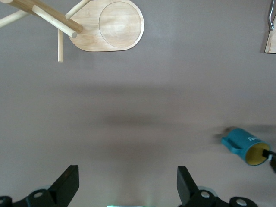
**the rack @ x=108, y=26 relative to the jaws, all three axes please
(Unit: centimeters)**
left: 7.7, up: 25.7, forward: 32.6

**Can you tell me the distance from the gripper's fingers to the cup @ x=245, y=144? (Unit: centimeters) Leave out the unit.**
43.4

